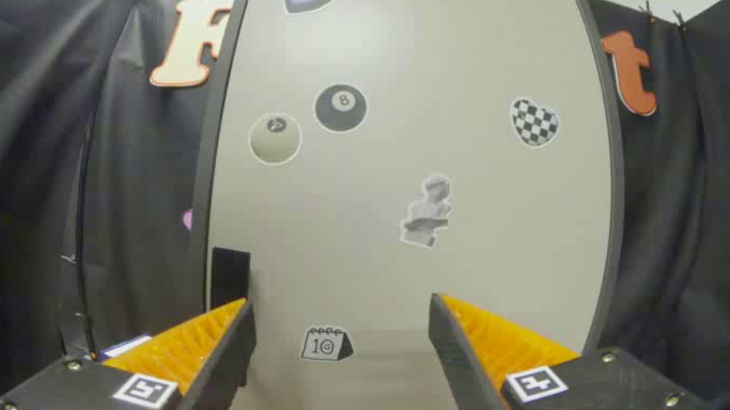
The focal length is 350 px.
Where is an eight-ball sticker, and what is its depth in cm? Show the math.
Pixel: (339, 106)
Opposite edges: (314, 107), (367, 107)
Span in the image = 367 - 314 = 53 px
Actual span: about 4.1 cm
Distance from the camera = focal length * actual span / span in the image = 350 * 4.1 / 53 = 27.1 cm
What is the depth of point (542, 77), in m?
0.270
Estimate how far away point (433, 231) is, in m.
0.248
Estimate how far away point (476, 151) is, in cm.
25.9
